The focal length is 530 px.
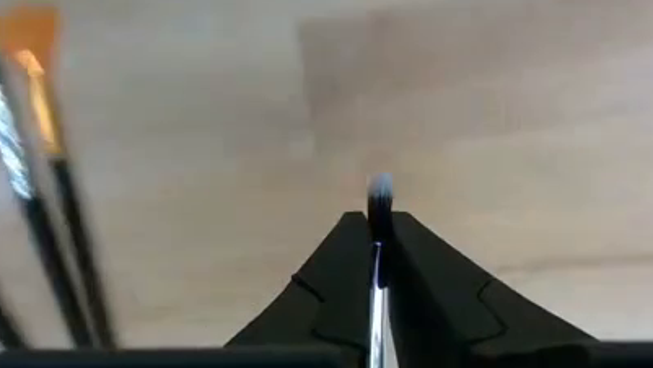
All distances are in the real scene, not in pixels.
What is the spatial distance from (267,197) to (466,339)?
0.424 ft

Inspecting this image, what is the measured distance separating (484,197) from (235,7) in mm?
103

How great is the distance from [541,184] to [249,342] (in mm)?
139

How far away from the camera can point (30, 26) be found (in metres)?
0.18

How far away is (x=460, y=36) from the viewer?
16.4cm

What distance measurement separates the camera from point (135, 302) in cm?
19.9

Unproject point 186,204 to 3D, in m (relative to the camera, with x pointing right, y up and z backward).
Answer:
(-0.049, -0.007, -0.187)

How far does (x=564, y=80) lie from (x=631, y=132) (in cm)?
2.8

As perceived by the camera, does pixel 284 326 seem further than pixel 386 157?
No

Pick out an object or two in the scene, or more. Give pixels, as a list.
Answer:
- thin dark paintbrush (376,287)
- brush (381,196)

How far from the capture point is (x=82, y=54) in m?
0.18

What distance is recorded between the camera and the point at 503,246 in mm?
179

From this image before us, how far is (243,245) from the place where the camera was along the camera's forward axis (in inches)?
7.45

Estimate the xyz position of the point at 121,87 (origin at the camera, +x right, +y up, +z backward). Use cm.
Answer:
(-7.0, 3.3, -17.9)

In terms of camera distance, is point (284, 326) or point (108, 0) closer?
point (284, 326)

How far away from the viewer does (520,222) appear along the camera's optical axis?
0.18 meters

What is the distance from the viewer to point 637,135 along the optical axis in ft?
0.54
